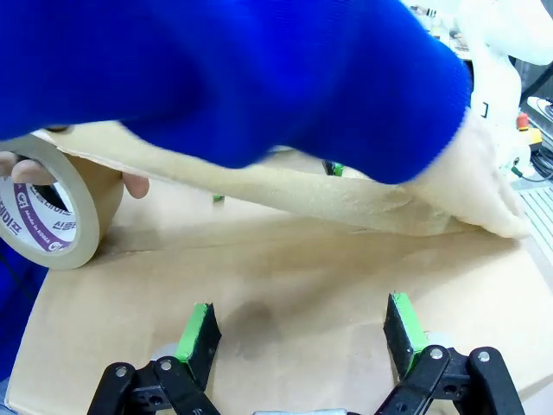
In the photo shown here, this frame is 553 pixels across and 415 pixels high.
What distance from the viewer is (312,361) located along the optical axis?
22.8 cm

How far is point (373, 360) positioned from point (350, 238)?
0.449 feet

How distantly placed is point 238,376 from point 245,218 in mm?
189

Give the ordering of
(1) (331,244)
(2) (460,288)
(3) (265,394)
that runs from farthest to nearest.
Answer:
1. (1) (331,244)
2. (2) (460,288)
3. (3) (265,394)

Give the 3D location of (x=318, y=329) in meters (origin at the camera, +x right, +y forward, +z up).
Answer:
(0.035, 0.250, -0.099)

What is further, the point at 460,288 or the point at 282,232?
the point at 282,232

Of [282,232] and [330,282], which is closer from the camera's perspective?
[330,282]

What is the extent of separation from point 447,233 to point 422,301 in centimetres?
14.2

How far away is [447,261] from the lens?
282 millimetres

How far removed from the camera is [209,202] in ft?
1.32

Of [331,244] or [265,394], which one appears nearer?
[265,394]

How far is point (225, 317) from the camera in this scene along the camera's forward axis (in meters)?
0.27

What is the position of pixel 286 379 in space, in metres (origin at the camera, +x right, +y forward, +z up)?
(0.007, 0.218, -0.129)

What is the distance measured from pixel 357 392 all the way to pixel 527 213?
0.55 m

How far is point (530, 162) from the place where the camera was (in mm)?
590

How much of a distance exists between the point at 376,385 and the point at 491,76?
58.9 centimetres

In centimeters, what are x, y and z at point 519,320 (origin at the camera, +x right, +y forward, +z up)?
(22.4, 21.6, -10.0)

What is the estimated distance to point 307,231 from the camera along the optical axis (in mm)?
340

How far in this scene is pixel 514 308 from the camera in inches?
8.90

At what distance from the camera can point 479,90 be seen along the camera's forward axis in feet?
1.70

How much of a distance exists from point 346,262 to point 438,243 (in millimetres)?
105

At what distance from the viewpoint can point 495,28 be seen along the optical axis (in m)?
0.41

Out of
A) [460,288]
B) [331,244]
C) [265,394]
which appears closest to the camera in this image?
[265,394]
